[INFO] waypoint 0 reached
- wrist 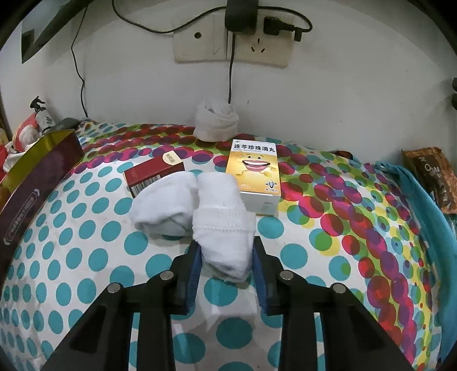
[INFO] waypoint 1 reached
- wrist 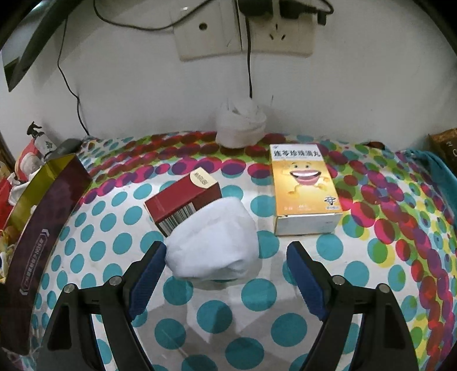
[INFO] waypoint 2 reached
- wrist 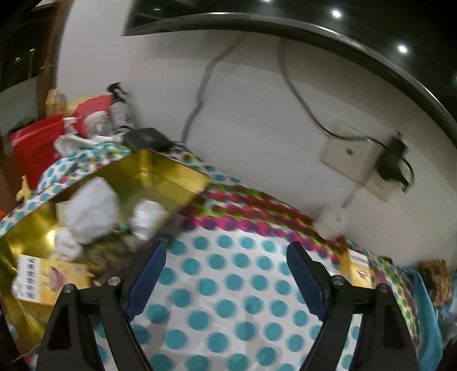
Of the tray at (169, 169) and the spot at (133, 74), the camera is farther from the spot at (133, 74).
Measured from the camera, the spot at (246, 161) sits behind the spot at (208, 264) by 6.6 in.
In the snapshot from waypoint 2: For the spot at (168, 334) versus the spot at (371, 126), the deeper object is the spot at (371, 126).
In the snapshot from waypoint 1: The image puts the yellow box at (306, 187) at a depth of 5.1 in.
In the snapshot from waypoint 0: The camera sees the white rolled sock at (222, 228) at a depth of 4.2 in.
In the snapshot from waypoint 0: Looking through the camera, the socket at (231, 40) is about 7.4 in away.
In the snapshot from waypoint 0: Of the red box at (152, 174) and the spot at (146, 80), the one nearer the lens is the red box at (152, 174).
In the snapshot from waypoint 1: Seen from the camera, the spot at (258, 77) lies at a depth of 7.8 in.
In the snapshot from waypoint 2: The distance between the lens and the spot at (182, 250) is 8.7 in.
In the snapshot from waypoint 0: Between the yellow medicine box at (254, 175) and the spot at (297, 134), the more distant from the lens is the spot at (297, 134).
